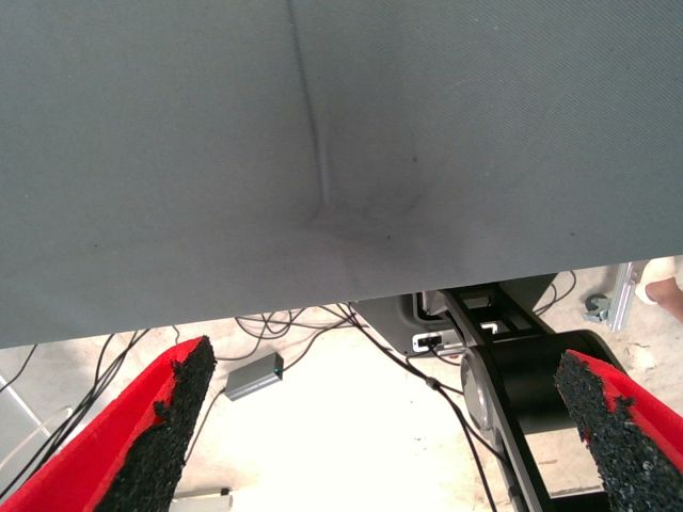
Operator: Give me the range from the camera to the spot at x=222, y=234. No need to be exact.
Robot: About 220 mm from the camera.
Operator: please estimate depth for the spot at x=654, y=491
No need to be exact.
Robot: That's 70 mm.
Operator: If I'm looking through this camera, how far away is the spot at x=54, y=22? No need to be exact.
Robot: Maybe 165 mm.
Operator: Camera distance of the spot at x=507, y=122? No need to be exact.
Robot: Somewhere near 201 mm.
